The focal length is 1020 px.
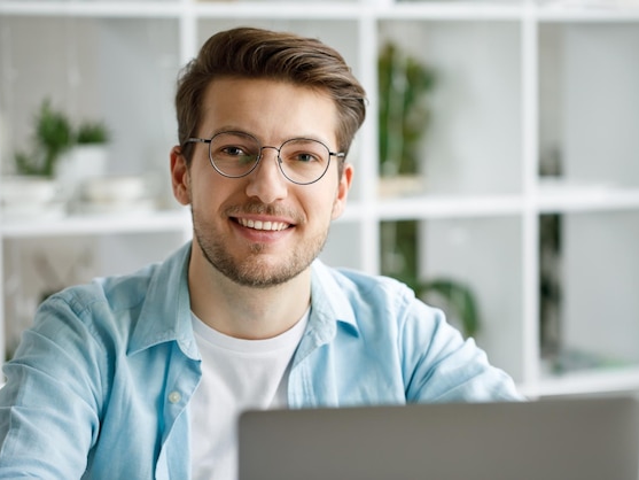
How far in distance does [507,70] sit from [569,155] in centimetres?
50

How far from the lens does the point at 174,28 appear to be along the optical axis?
9.81 feet

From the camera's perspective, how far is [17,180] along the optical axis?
2.84m

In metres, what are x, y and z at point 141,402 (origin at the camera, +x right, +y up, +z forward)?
(-0.29, -0.26, 1.63)

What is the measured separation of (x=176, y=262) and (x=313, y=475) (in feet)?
2.75

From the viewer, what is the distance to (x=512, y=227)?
3.28 m

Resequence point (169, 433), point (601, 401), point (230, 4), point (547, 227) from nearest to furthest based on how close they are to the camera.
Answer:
point (601, 401)
point (169, 433)
point (230, 4)
point (547, 227)

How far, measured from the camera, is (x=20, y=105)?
9.68 feet

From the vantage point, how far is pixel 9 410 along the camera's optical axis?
1473 mm

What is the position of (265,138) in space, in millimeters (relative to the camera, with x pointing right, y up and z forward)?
(-89, 168, 1678)

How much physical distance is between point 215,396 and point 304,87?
54 centimetres

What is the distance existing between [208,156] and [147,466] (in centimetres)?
52

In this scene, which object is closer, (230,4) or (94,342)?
(94,342)

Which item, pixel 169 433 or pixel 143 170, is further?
pixel 143 170

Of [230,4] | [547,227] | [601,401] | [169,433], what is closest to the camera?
[601,401]

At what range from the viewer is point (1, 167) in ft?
9.54

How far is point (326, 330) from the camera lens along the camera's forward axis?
1.77 metres

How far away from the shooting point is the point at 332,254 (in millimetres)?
3203

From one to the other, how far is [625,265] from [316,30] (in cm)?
137

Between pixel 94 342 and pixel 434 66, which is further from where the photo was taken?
pixel 434 66

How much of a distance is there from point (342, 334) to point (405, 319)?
120mm

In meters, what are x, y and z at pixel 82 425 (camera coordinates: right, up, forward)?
(-0.36, -0.28, 1.54)

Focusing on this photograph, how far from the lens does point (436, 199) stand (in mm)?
3229
